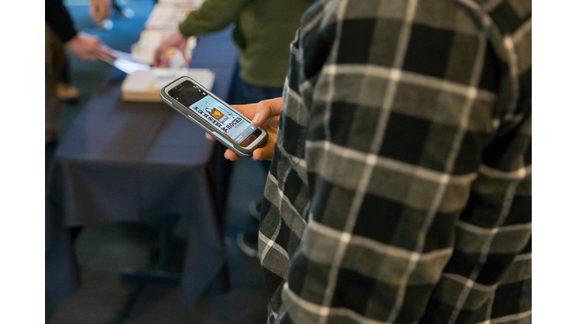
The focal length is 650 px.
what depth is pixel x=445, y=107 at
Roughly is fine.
1106 millimetres.
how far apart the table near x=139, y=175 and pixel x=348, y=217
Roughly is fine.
Looks like 1163 millimetres.
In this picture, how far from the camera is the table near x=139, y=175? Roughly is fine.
It's 2142 millimetres away.
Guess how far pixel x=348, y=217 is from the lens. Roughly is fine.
I'd say 1146 millimetres.
